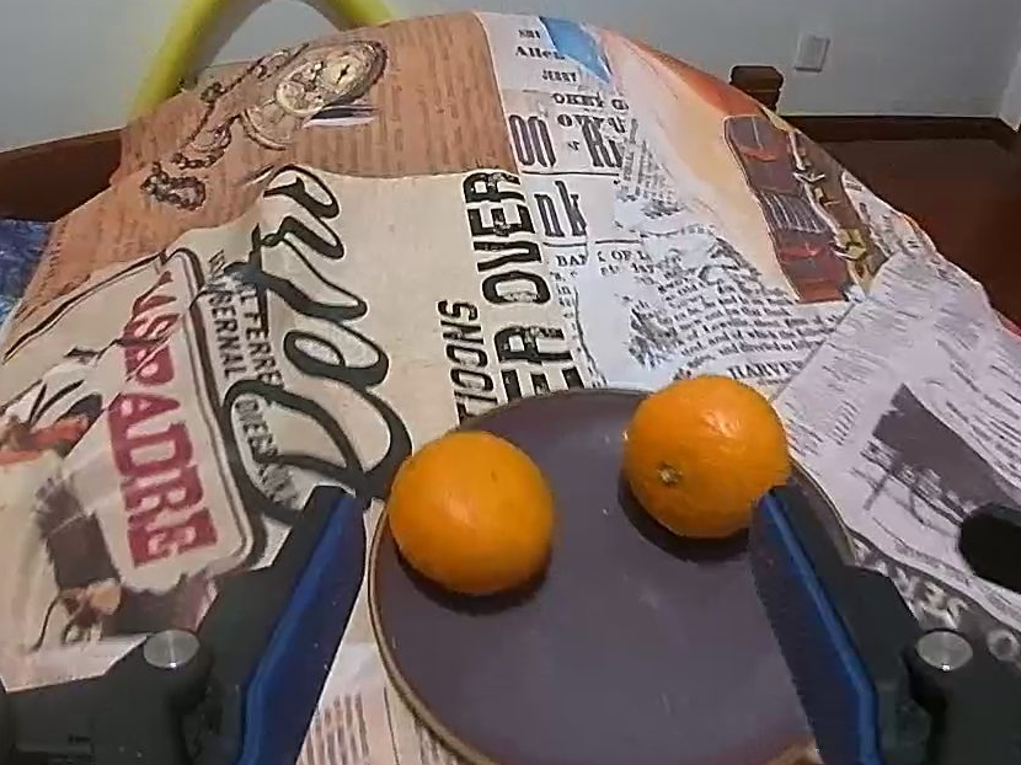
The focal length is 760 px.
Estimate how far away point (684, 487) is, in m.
0.283
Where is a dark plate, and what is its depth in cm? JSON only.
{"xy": [631, 683], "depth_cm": 25.6}
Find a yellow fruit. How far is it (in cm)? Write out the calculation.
Pixel: (706, 444)
Endpoints: (652, 514), (754, 391)
Size in the image = √((754 - 652)² + (514 - 391)²) = 160 px
Physical size ≈ 6.4 cm
Depth = focal length × physical size / size in the image = 760 × 6.4 / 160 = 30.4 cm
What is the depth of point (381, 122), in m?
0.538
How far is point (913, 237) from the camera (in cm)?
58.7
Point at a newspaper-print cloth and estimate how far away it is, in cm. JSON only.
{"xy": [372, 239], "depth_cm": 46.3}
